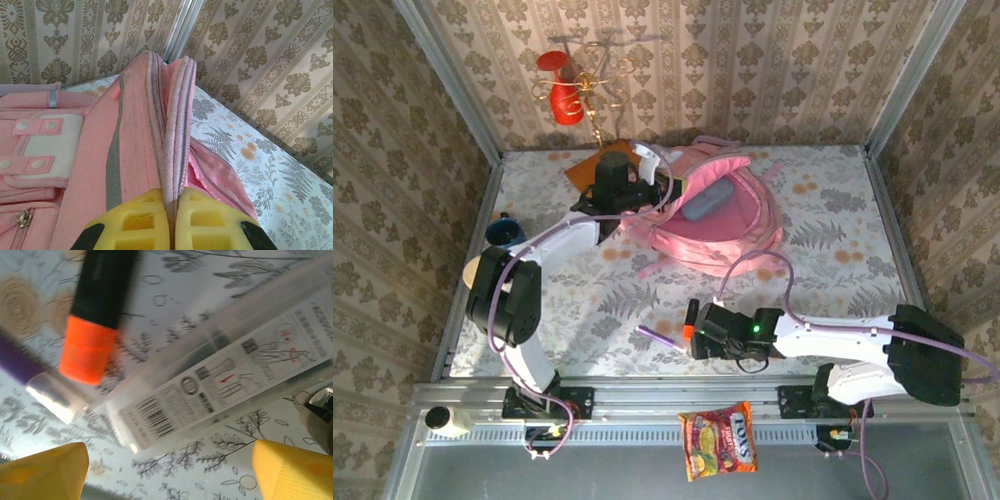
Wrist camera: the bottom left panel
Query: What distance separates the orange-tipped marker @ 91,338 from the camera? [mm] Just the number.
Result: 103
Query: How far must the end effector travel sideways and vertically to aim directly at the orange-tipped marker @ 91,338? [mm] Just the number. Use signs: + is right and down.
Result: -40, -45
